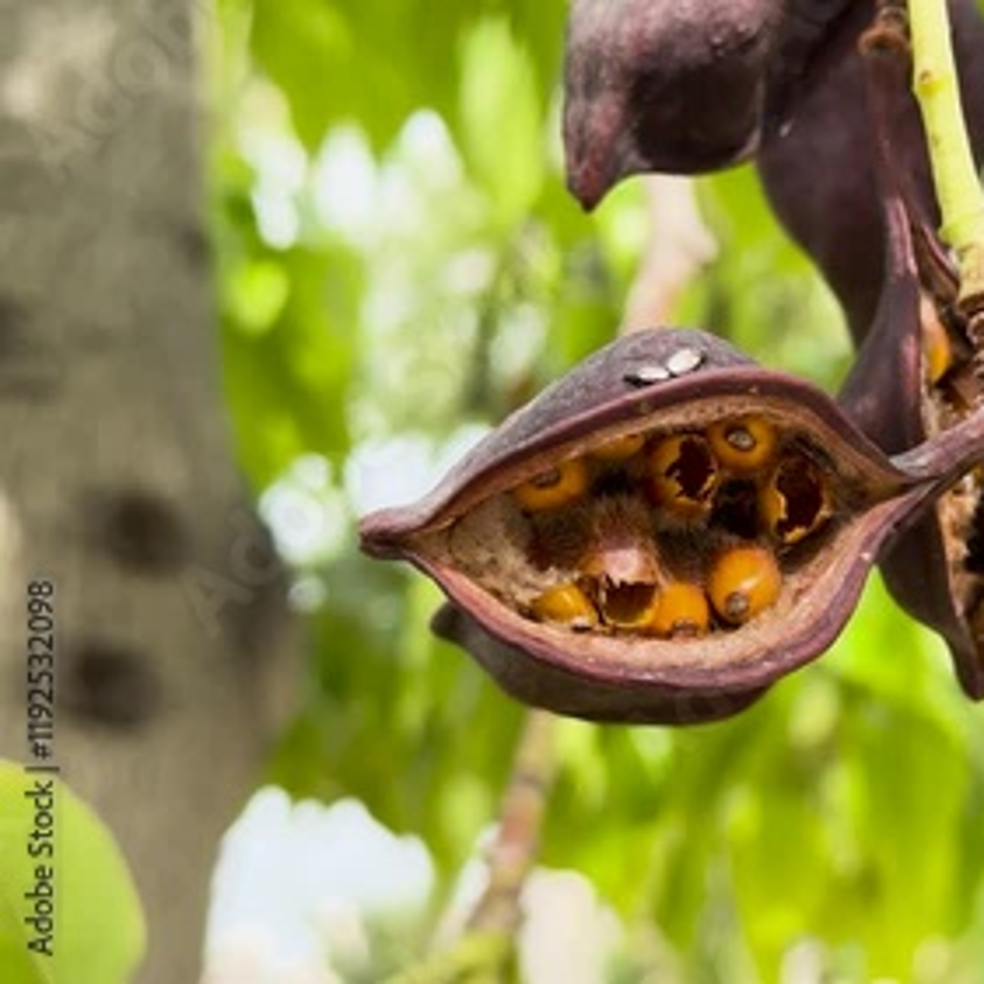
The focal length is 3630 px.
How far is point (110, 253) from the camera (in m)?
0.66
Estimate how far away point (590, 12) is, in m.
0.44
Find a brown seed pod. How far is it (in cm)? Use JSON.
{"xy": [926, 404], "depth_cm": 41.0}
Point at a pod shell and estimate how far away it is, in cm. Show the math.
Position in the image: (607, 414)
Edge pixels: (376, 555), (922, 484)
Span in the image = sqrt((922 - 376)**2 + (555 - 484)**2) = 551 px
Real span ~ 5.5 cm
Depth = focal length * real span / span in the image = 3630 * 5.5 / 551 = 36.2 cm
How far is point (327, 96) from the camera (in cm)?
72.4
